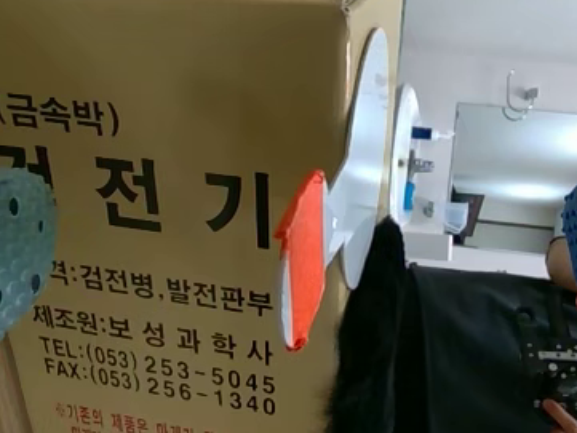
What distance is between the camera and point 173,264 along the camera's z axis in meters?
0.17

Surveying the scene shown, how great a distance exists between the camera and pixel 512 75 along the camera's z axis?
2567 mm

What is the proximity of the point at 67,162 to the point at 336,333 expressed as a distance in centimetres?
8.1

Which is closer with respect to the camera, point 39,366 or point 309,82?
point 309,82

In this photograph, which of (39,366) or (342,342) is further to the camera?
(39,366)

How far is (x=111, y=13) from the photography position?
14.2cm

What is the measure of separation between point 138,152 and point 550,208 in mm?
2922

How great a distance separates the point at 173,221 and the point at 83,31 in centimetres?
5.0

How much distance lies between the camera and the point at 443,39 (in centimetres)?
253.2

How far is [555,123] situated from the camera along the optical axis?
8.416 feet

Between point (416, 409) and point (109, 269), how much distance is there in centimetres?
83.4

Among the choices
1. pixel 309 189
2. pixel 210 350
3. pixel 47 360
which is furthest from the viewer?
pixel 47 360

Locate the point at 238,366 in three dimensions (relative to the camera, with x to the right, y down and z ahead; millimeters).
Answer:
(-13, 42, 181)

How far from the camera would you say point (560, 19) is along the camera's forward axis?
2149mm

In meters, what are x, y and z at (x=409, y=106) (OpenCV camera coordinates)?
(0.484, -0.440, 2.443)

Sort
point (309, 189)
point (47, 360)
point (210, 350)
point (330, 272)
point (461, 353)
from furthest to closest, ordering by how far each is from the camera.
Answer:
point (461, 353) > point (47, 360) > point (210, 350) > point (330, 272) > point (309, 189)

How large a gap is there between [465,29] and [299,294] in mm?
2516

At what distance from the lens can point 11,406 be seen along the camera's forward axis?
0.704ft

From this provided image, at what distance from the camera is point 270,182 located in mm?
150

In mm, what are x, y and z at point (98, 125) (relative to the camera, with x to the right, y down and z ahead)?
(-45, -22, 157)

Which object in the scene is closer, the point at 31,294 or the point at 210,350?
the point at 31,294

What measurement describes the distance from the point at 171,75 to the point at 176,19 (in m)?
0.01

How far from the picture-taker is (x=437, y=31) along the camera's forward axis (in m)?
2.47
